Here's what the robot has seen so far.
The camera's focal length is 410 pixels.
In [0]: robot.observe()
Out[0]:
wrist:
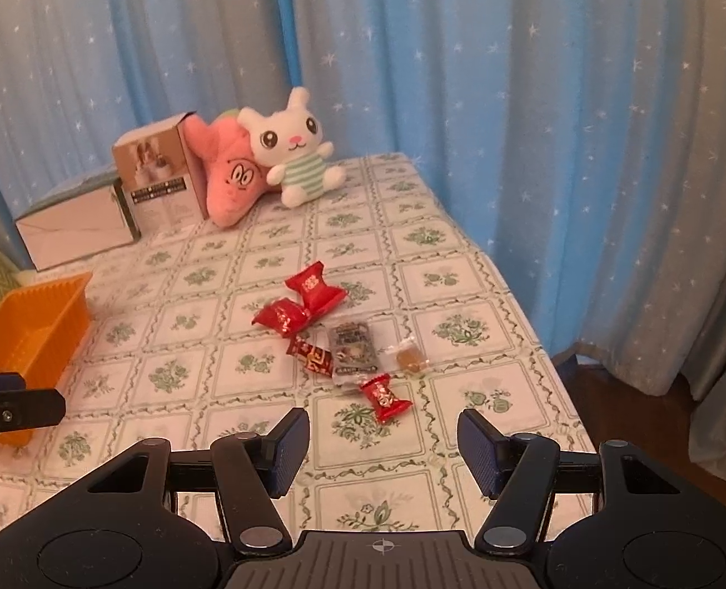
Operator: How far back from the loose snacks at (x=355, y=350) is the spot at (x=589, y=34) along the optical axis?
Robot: ~10.1 inches
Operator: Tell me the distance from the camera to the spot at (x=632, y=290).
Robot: ~38.9 inches
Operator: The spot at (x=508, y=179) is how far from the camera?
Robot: ~34.4 inches
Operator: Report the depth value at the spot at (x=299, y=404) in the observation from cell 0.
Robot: ~13.8 inches
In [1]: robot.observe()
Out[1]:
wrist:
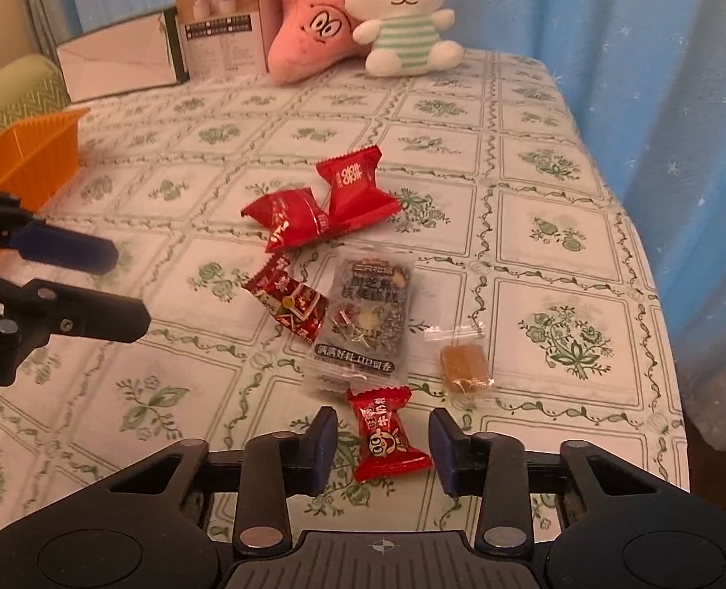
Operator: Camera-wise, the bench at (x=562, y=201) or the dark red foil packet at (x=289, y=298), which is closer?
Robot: the dark red foil packet
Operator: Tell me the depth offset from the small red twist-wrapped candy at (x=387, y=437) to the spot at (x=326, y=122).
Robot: ~8.3 inches
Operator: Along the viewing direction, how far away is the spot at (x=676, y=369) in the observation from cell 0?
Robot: ~38.8 inches
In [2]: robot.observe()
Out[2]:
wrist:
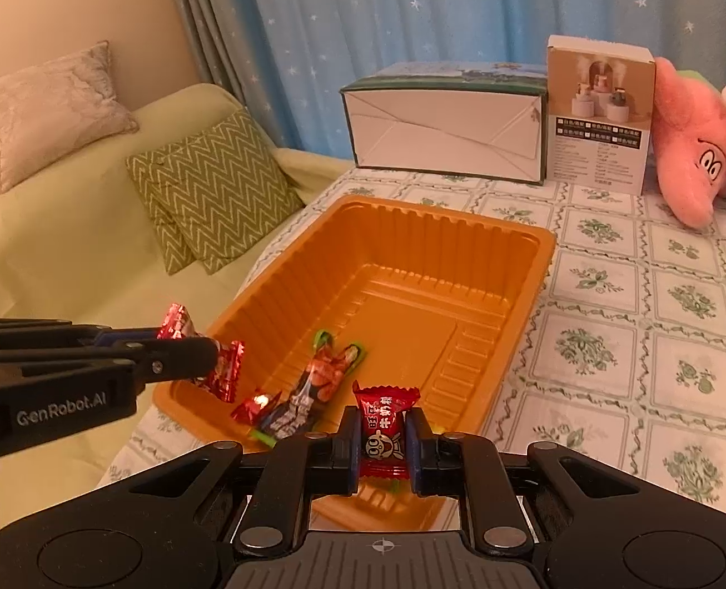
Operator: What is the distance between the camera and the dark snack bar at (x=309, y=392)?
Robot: ~11.6 inches
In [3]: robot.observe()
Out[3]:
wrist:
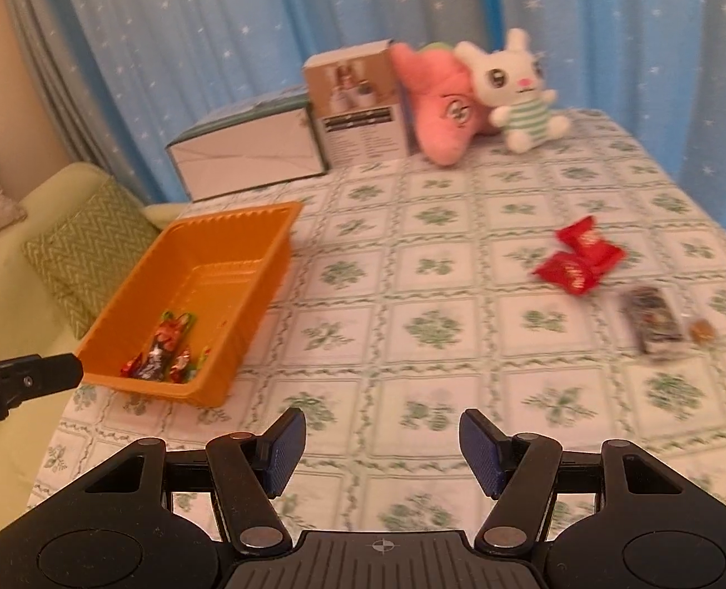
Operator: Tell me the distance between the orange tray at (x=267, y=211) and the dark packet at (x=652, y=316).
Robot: ~16.6 inches
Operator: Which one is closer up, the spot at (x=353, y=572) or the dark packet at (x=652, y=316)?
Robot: the spot at (x=353, y=572)
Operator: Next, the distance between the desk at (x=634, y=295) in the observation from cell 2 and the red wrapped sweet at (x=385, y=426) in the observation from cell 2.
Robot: ~12.2 inches
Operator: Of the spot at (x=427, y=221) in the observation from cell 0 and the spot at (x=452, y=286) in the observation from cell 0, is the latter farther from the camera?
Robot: no
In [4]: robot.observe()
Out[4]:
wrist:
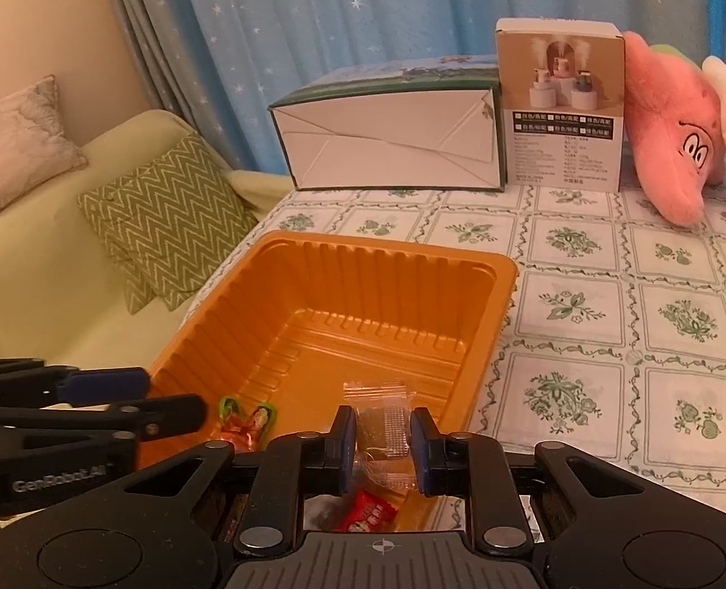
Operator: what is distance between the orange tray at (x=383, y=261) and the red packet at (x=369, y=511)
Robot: ~6.9 inches
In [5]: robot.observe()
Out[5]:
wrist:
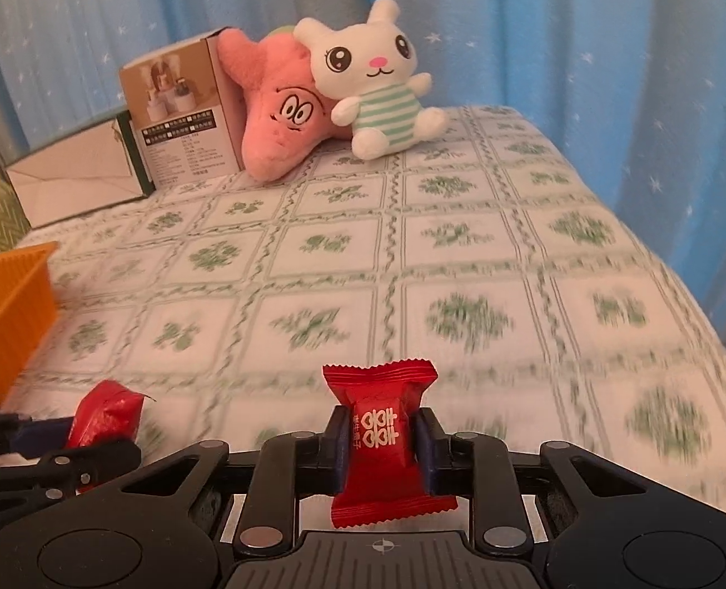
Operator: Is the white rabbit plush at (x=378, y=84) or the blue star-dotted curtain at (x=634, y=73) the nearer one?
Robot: the white rabbit plush
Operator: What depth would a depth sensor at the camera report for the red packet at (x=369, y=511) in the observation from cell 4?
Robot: ~7.7 inches
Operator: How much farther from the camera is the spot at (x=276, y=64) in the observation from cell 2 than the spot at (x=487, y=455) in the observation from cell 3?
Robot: 42.4 inches
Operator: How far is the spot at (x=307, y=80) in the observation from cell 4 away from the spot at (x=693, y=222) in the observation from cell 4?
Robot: ~35.5 inches
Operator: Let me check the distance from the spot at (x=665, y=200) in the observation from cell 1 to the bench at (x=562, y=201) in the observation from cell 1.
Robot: ~20.2 inches
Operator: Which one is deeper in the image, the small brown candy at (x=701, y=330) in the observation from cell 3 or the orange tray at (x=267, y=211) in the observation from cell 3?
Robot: the orange tray
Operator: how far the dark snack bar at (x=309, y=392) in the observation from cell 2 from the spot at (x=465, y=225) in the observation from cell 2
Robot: ~7.5 inches
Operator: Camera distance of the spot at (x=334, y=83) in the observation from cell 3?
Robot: ~22.6 inches
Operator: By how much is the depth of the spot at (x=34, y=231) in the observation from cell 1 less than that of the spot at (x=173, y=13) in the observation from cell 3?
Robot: 27.8 inches
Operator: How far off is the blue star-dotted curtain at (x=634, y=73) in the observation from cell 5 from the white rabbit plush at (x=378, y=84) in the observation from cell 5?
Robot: ~17.7 inches
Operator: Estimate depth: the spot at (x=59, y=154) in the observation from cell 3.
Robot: ~51.0 inches
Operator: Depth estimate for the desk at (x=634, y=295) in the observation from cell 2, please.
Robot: ~12.7 inches
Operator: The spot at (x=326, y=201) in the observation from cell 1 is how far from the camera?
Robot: ~11.3 inches
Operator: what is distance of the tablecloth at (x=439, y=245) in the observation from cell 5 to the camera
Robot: ~11.9 inches
